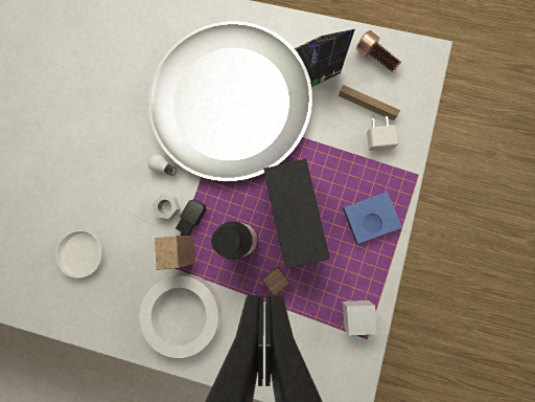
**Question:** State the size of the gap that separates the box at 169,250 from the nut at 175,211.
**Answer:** 2.6 cm

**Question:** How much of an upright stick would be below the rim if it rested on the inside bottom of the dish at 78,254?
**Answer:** 1.1 cm

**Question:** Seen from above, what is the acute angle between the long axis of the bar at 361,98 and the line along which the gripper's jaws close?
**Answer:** 26°

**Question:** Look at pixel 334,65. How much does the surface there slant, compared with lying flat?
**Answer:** 90°

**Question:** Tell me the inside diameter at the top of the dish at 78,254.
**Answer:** 6.5 cm

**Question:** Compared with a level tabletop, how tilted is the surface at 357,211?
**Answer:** 1°

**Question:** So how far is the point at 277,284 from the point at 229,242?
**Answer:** 13.4 cm

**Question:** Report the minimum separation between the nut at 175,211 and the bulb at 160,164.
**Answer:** 2.9 cm

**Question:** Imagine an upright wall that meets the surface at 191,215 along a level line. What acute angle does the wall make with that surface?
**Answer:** 89°

